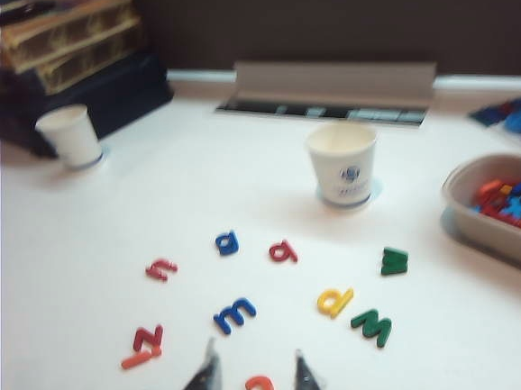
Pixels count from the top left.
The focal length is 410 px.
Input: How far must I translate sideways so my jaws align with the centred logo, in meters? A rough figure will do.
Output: For the centred logo: 0.06 meters to the right.
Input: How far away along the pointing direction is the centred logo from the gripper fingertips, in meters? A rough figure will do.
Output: The centred logo is 0.31 meters ahead.
